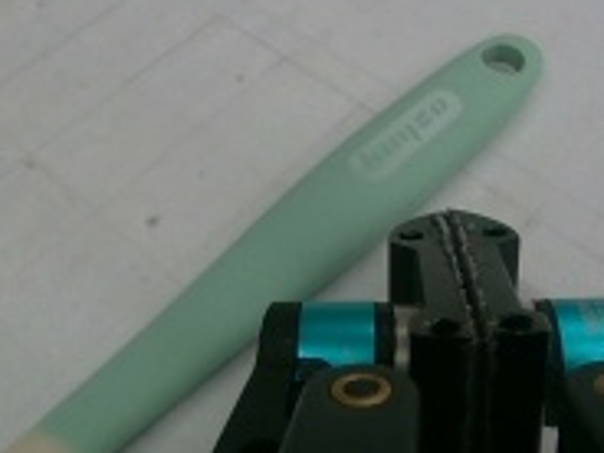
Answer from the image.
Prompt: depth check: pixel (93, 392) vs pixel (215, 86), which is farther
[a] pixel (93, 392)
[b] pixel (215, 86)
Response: b

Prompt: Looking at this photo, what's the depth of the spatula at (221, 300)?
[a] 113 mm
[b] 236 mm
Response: a

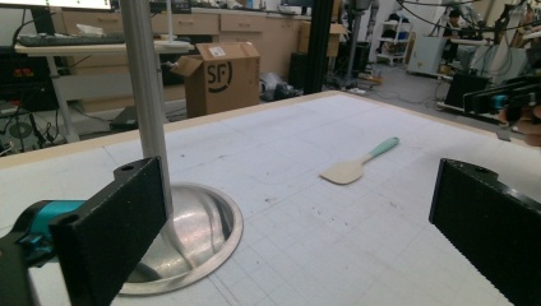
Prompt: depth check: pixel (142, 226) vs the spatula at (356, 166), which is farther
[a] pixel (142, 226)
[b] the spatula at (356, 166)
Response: b

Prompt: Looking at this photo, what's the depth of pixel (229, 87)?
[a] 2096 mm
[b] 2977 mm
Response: a

